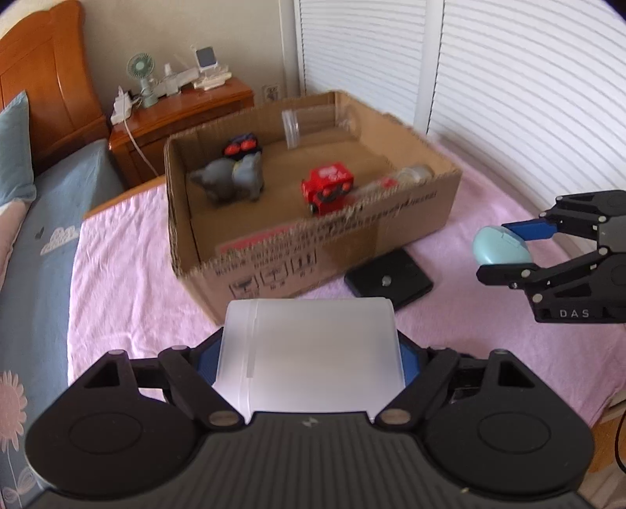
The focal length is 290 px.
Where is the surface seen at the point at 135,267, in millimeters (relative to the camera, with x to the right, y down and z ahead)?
(-190, 5, 280)

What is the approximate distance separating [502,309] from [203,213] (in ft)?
1.036

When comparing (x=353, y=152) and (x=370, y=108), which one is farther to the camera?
(x=353, y=152)

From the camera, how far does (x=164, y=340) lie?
0.746 ft

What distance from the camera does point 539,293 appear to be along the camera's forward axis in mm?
139

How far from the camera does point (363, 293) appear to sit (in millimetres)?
238

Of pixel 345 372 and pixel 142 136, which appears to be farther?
pixel 142 136

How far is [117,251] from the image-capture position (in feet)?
0.975

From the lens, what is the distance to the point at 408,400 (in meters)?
0.066

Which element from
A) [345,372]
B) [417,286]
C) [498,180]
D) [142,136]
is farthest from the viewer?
[142,136]

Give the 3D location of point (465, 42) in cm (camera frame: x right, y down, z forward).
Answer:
(30.8, -43.4, 38.8)

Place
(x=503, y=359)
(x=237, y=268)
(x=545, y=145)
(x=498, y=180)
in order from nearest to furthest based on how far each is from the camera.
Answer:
1. (x=503, y=359)
2. (x=237, y=268)
3. (x=545, y=145)
4. (x=498, y=180)

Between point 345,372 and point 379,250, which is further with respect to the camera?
point 379,250

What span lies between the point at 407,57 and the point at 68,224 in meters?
0.909

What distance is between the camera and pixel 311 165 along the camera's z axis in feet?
1.130

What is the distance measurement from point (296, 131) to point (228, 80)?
75.4 cm

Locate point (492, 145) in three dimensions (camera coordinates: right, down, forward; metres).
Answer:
(0.372, -0.237, 0.470)

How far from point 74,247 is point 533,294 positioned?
0.673m

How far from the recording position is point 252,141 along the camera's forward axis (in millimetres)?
336

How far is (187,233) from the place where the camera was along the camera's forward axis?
0.807 ft

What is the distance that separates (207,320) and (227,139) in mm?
245

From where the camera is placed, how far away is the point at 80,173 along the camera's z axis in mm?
602

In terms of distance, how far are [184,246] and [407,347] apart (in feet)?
0.580
